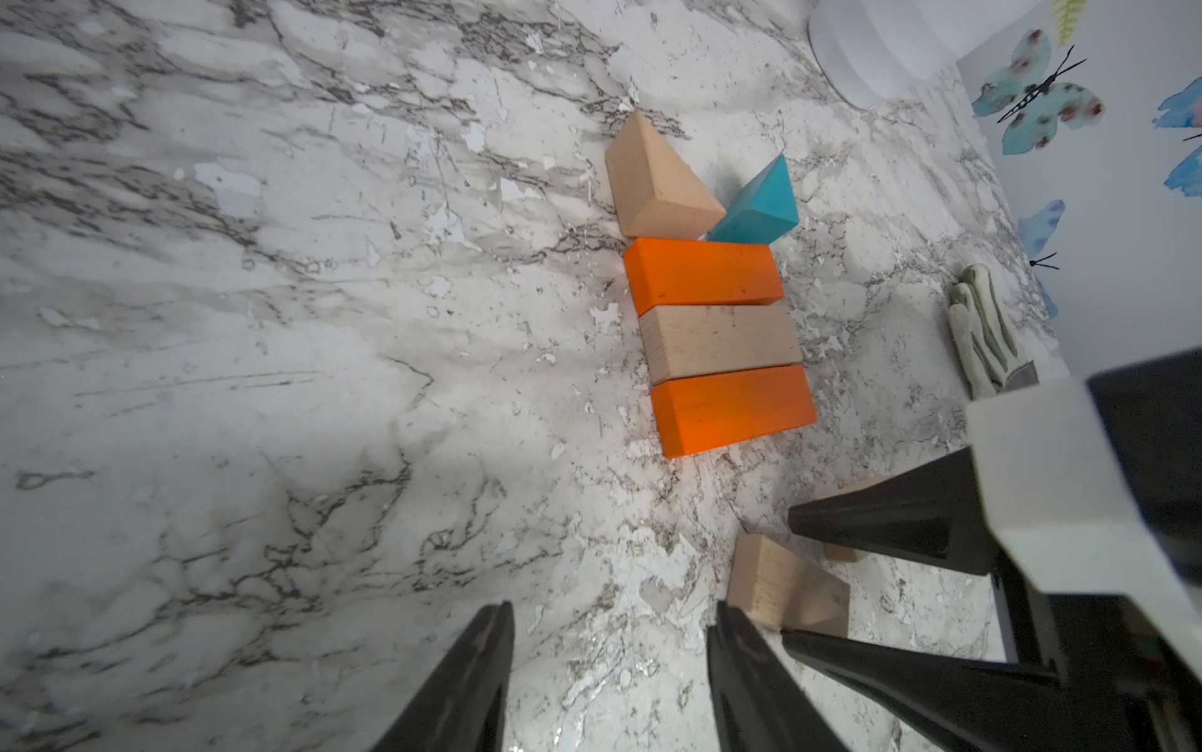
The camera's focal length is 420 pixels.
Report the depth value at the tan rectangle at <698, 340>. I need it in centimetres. 18.3 cm
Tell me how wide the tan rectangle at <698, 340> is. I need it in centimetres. 2.9 cm
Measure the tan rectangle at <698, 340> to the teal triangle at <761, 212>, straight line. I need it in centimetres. 7.3 cm
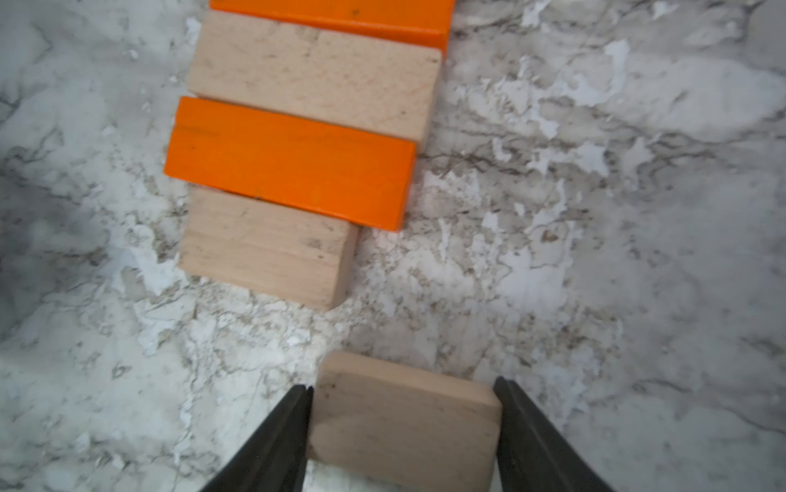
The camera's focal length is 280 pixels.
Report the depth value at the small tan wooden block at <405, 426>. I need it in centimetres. 8.2 cm
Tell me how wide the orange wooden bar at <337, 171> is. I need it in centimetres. 2.7 cm
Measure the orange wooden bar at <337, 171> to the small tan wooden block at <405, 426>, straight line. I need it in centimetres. 7.6 cm
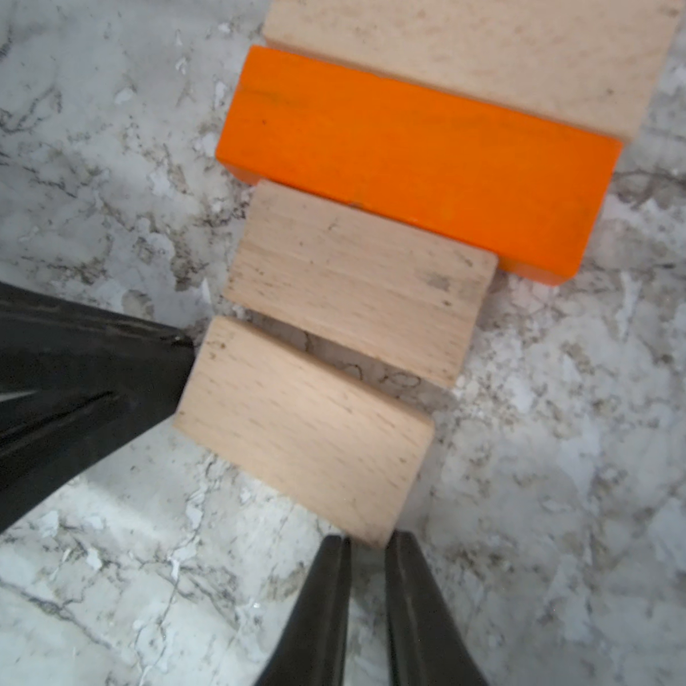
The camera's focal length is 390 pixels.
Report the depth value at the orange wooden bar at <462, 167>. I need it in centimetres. 8.3 cm
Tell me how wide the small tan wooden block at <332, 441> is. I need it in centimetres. 3.0 cm
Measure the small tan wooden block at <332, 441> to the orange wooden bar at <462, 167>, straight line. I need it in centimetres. 6.3 cm
